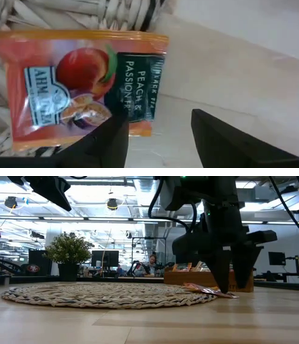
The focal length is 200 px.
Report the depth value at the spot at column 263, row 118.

About 0.136 m

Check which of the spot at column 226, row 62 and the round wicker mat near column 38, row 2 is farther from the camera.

The spot at column 226, row 62

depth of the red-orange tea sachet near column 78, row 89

About 0.090 m

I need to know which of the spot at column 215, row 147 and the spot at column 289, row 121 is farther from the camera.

The spot at column 289, row 121

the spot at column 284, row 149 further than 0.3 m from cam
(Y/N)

N

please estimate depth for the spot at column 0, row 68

About 0.095 m

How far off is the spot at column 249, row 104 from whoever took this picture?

About 0.130 m

